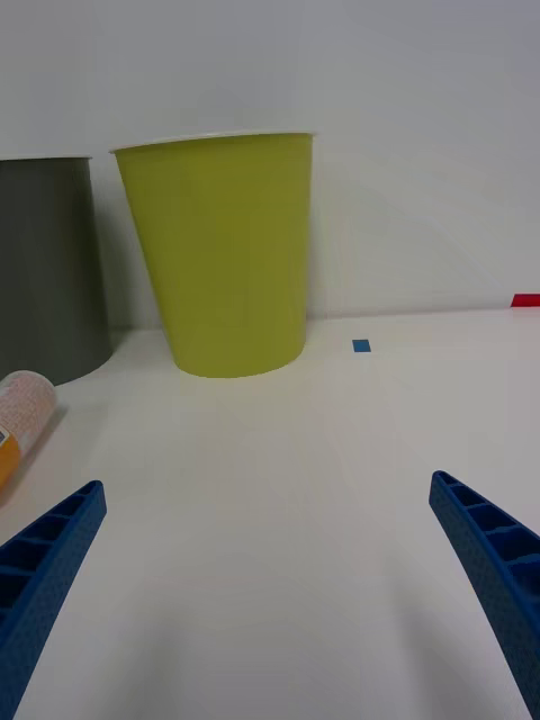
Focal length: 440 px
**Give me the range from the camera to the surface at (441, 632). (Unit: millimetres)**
About 204 mm

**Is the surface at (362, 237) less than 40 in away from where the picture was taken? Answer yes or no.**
Yes

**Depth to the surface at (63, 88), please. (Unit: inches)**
About 20.5 in

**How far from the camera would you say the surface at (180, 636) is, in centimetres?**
About 21.2 cm

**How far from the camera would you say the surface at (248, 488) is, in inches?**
About 12.0 in

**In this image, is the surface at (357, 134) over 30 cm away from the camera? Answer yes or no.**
Yes

